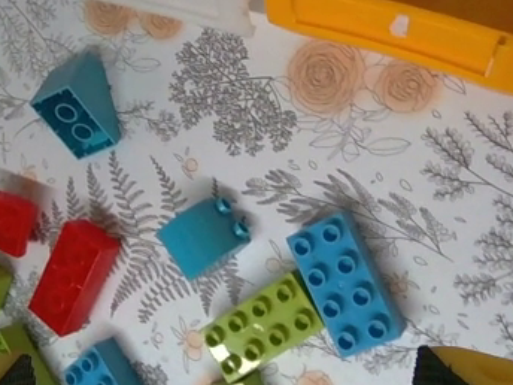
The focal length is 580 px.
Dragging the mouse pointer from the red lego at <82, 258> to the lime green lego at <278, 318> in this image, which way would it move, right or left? right
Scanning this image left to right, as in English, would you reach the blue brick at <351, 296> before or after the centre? after
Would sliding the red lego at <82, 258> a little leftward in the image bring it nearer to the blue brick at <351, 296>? no
